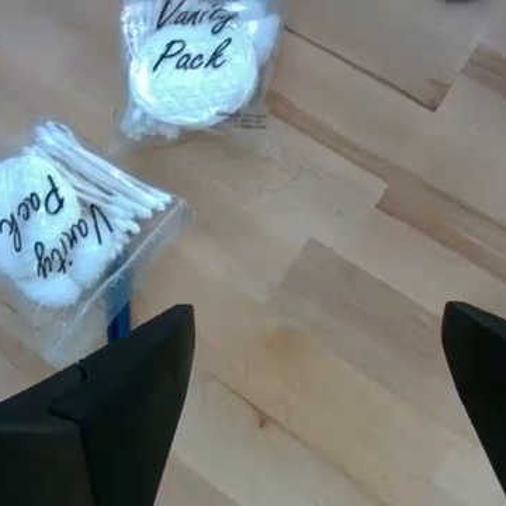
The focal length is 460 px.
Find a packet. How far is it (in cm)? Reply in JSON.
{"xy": [198, 42], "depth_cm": 22.3}
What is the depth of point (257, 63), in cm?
22.5
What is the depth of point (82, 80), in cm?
25.7
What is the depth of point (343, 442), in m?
0.230
